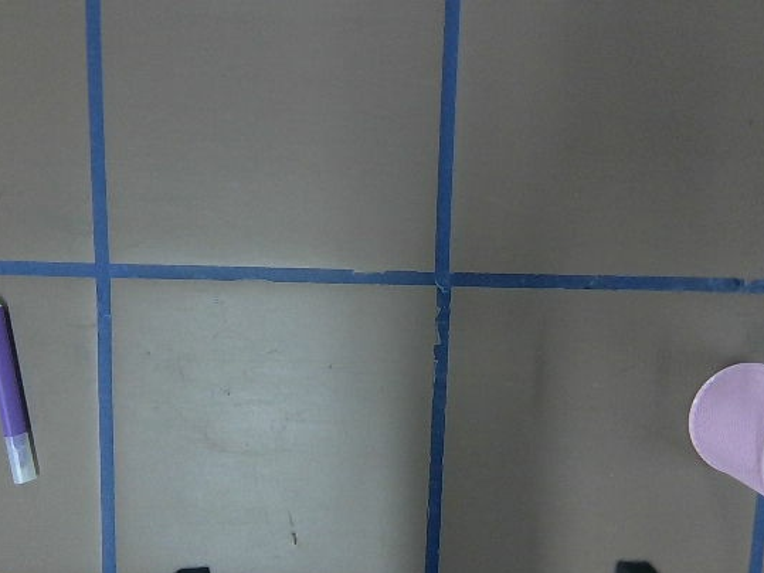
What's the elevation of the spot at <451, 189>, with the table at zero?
Its height is 0.000 meters.
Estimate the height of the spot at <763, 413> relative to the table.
Its height is 0.083 meters.
